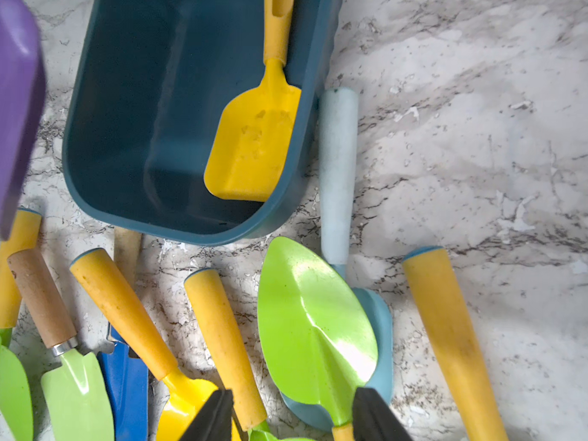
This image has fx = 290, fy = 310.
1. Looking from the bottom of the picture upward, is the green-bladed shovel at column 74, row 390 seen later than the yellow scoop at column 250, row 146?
No.
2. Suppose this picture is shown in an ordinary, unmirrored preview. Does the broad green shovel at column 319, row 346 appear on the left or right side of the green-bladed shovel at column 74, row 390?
Right.
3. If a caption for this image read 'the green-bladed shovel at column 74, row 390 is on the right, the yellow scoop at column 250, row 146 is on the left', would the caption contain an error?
Yes.
